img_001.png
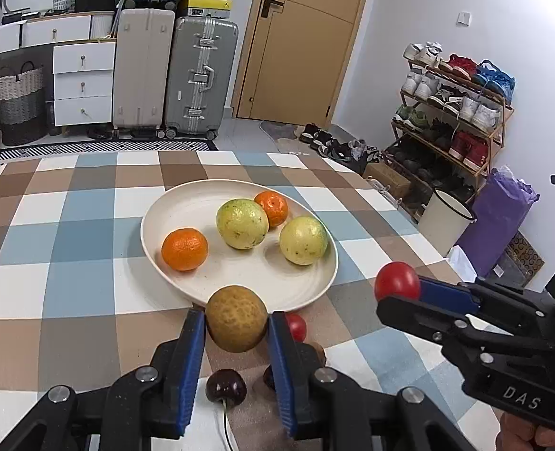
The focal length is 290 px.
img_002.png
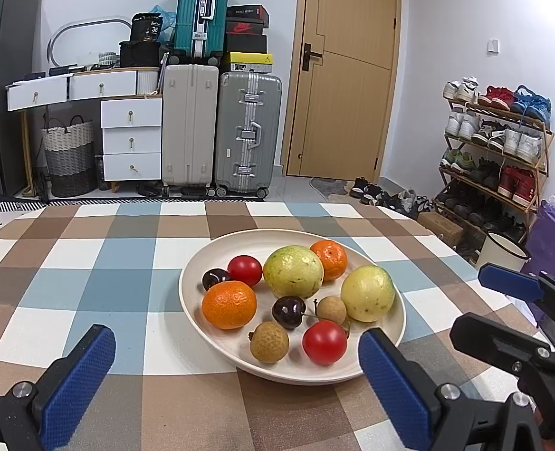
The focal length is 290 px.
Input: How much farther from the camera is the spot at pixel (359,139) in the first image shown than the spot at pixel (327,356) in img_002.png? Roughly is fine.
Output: 2.3 m
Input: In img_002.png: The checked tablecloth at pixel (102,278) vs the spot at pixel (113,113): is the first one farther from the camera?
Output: No
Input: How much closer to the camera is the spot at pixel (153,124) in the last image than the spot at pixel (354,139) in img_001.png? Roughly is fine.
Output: 1.0 m
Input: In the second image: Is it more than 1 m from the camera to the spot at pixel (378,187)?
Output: Yes
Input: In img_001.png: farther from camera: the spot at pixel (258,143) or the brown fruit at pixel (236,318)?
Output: The spot at pixel (258,143)
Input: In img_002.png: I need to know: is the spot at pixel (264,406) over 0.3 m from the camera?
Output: No
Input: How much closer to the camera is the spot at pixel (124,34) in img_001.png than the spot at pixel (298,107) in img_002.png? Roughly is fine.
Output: 1.1 m
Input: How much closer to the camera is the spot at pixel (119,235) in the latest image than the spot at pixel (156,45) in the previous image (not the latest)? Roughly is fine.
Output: 1.0 m
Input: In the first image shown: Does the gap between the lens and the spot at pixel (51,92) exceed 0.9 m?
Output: Yes
